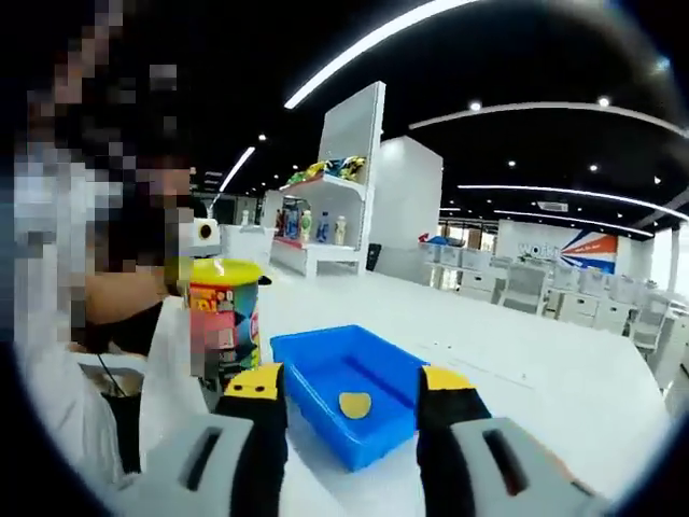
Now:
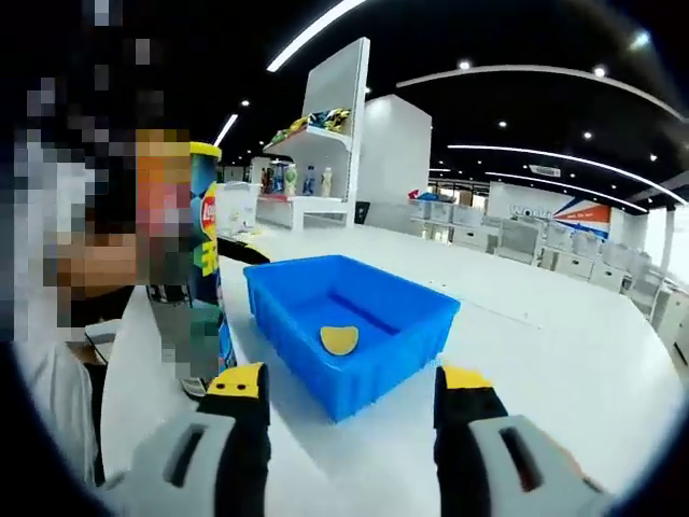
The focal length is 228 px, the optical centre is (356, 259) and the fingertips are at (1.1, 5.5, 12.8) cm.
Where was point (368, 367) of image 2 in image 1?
[380, 433]
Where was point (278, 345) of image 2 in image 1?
[302, 407]
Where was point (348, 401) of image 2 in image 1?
[364, 457]
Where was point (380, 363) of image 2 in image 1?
[391, 429]
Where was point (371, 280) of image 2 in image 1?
[385, 353]
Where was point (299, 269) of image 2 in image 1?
[320, 340]
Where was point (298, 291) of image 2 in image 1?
[318, 357]
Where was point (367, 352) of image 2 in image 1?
[380, 419]
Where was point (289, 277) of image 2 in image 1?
[310, 346]
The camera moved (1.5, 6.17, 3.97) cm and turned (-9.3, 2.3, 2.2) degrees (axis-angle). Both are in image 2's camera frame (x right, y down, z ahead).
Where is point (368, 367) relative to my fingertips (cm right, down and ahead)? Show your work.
In image 1: (380, 433)
Lens distortion: too large to triangulate
Estimated depth ≈ 13.7 cm
Right of the camera ≈ 0.8 cm
Down from the camera ≈ 7.0 cm
From the fingertips = (right, down, depth) - fingertips = (0.8, 7.0, 13.7) - (1.1, 5.5, 12.8) = (-0.3, 1.5, 0.9) cm
Would the fingertips close on that exact spot? maybe
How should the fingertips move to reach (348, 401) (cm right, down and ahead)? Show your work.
In image 1: (364, 457)
Lens distortion: too large to triangulate
Estimated depth ≈ 14.7 cm
Right of the camera ≈ -0.6 cm
Down from the camera ≈ 10.7 cm
From the fingertips = (right, down, depth) - fingertips = (-0.6, 10.7, 14.7) - (1.1, 5.5, 12.8) = (-1.7, 5.2, 1.9) cm
Would the fingertips close on that exact spot? no
